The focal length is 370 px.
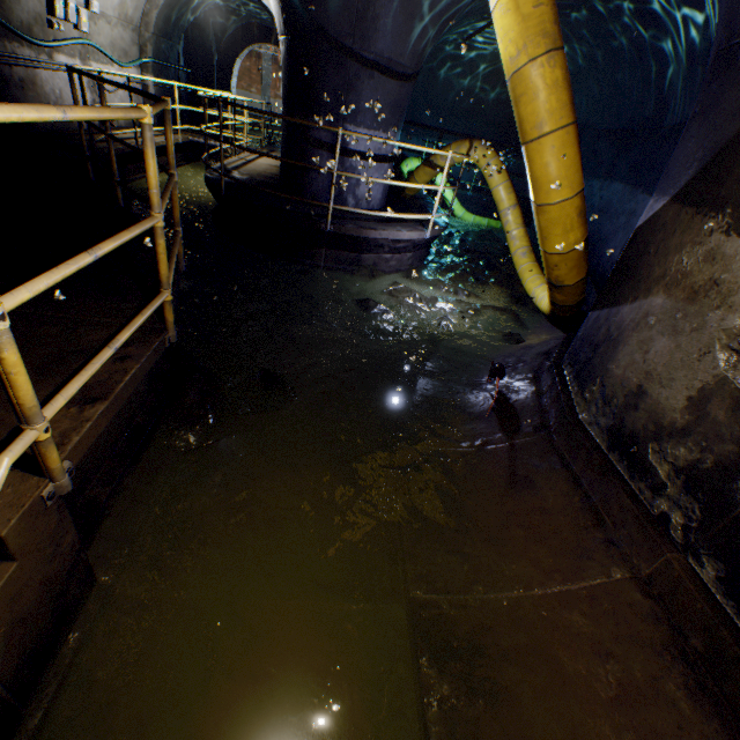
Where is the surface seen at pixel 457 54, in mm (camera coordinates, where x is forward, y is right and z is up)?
(11391, 2687, 9700)

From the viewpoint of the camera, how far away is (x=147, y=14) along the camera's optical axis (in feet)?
31.9

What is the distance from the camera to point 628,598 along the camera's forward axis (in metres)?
2.12

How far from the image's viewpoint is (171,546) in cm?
230

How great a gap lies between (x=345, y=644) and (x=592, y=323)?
3229mm

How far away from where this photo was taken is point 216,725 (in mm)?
1697

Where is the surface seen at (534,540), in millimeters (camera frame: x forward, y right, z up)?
(2523, 1124, -1163)

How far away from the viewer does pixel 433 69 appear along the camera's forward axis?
11969 millimetres

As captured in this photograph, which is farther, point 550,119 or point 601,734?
point 550,119

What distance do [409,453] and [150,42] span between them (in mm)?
13561

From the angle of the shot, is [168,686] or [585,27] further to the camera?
[585,27]

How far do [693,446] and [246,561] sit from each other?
108 inches

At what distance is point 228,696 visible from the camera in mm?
1786

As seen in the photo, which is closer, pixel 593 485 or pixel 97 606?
pixel 97 606

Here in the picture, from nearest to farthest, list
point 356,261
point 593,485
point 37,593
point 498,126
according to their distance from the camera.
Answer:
point 37,593 < point 593,485 < point 356,261 < point 498,126

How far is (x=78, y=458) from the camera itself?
5.46ft

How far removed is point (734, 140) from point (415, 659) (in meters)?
3.45

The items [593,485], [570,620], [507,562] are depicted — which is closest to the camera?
[570,620]

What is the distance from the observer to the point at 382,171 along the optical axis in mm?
6941

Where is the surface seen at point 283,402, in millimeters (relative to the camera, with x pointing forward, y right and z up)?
(3426, -798, -305)

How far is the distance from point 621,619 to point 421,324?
3944 mm

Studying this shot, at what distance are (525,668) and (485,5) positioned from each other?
9.92m

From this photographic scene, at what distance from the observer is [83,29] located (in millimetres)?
7773
